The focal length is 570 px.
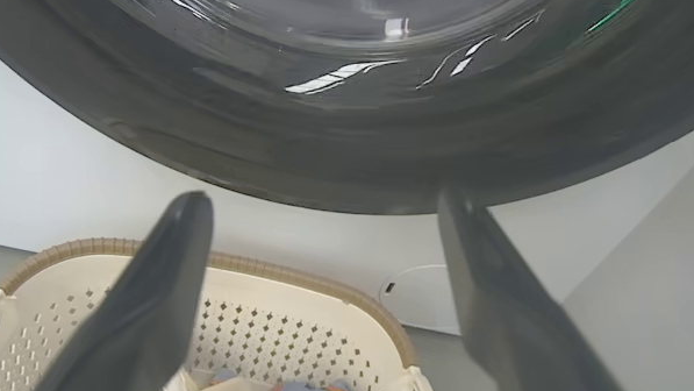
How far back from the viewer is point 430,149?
344mm

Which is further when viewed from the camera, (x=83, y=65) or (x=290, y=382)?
(x=290, y=382)

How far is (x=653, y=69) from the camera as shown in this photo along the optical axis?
0.957ft

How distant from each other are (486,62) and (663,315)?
526mm

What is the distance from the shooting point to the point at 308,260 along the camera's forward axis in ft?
1.619

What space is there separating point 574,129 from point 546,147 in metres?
0.019

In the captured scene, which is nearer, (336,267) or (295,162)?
(295,162)

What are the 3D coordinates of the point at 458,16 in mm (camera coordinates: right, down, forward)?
(65, -103, 321)

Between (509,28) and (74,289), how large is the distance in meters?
0.341

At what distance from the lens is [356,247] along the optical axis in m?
0.477

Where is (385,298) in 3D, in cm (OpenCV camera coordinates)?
(3.5, 9.0, 53.4)

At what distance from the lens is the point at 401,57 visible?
1.067 ft

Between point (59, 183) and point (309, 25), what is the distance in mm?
238

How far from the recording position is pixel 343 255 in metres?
0.486

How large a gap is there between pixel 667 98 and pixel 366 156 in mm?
169

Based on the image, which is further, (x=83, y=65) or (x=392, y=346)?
(x=392, y=346)

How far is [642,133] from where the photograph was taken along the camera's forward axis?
316 millimetres

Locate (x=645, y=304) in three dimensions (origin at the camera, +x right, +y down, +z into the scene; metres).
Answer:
(0.351, 0.126, 0.701)

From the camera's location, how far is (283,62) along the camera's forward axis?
0.327 metres

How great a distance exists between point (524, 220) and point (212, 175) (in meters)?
0.231

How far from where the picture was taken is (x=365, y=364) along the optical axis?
44.9 cm
